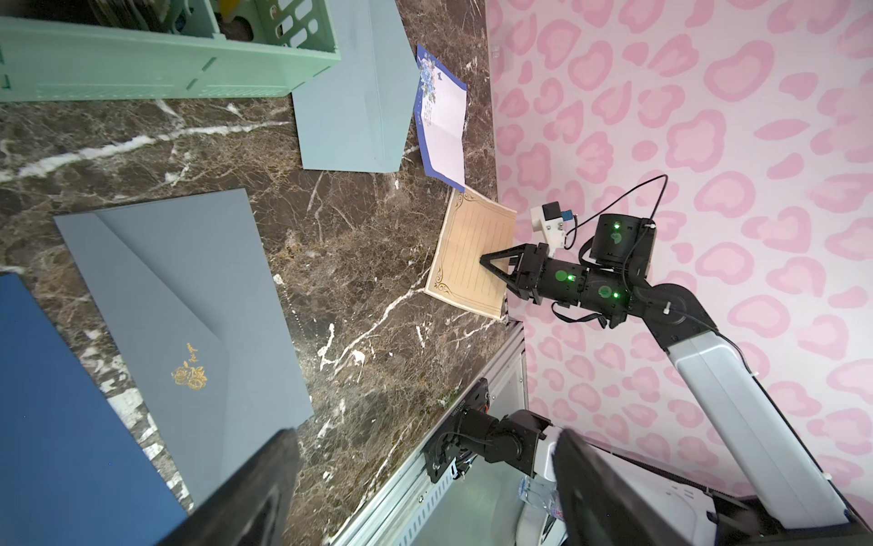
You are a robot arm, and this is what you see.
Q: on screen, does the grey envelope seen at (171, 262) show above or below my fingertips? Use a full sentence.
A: In the 2D image, the grey envelope seen at (171, 262) is above the fingertips.
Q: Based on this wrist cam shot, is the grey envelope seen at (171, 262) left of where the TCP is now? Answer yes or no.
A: yes
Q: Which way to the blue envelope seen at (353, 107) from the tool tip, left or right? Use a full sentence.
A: The blue envelope seen at (353, 107) lies to the gripper's left.
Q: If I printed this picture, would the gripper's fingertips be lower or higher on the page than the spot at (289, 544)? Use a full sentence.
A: The gripper's fingertips are higher in the picture.
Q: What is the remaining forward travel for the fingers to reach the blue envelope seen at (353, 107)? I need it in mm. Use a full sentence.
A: The forward offset of the blue envelope seen at (353, 107) from the gripper's fingertips along the gripper's axis is 310 mm.
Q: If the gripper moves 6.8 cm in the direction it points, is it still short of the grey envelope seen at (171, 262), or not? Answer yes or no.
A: yes
